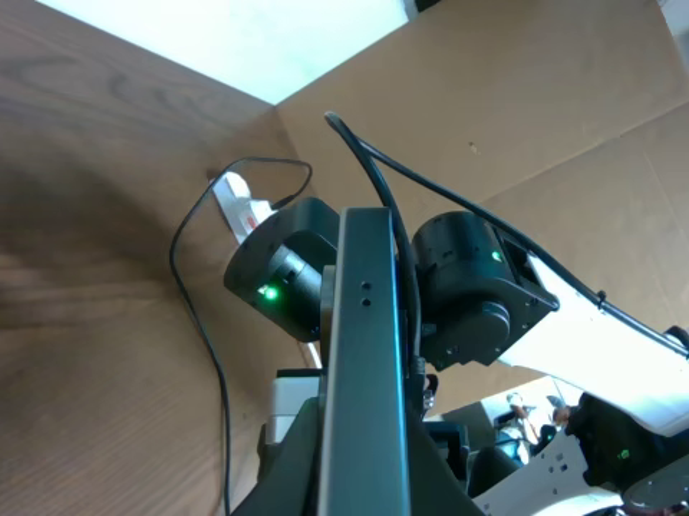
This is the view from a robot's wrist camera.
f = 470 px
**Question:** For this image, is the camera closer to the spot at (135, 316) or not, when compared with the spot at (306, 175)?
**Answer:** Yes.

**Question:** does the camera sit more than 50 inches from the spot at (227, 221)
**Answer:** No.

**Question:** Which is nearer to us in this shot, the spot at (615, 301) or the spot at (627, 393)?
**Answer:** The spot at (627, 393).

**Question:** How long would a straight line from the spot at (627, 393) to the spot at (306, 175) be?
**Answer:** 34.7 inches.

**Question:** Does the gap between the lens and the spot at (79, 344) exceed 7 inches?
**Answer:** Yes.

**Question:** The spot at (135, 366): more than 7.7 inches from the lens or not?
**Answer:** Yes.

